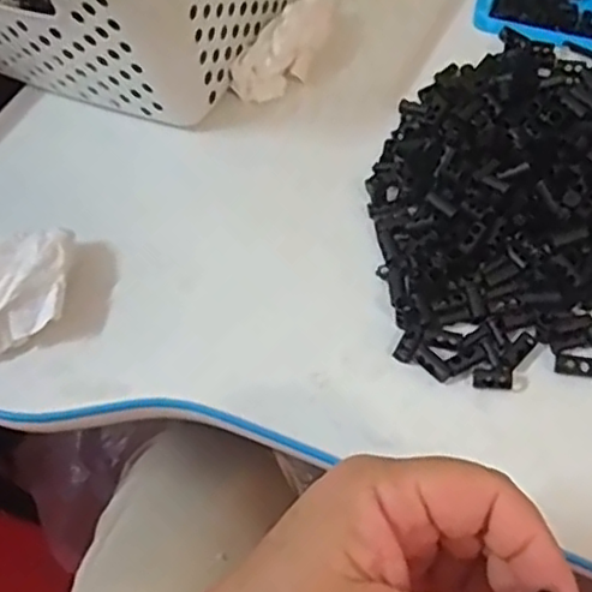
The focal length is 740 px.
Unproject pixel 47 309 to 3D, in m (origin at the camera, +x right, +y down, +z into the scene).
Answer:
(-0.123, 0.007, 0.384)

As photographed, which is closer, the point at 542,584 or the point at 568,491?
the point at 542,584

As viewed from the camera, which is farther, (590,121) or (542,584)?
(590,121)

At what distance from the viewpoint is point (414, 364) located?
1.132 ft

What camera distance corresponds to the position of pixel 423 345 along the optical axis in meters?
0.35

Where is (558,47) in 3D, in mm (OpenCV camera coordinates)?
(161, -152, 441)

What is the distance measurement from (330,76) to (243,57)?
0.05m

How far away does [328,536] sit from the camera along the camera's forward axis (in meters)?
0.21

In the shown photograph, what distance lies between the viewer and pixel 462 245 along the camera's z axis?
1.188 ft

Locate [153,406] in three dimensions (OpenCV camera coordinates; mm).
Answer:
(-68, 54, 367)

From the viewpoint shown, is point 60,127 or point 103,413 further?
point 60,127

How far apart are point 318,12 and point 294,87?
52mm

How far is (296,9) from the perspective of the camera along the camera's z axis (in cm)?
46.2

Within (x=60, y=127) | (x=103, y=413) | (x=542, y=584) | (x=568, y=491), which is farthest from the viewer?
(x=60, y=127)

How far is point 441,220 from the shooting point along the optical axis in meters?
0.37

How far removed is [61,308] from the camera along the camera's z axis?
39.0 centimetres

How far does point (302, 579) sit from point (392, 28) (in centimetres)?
37.8

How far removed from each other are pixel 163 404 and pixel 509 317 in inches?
6.75

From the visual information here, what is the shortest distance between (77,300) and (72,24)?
5.69 inches

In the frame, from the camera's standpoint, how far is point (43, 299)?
0.38 meters

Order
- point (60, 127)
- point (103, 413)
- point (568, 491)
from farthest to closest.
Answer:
point (60, 127), point (103, 413), point (568, 491)

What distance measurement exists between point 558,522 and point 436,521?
0.11 m

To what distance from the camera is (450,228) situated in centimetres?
37.1
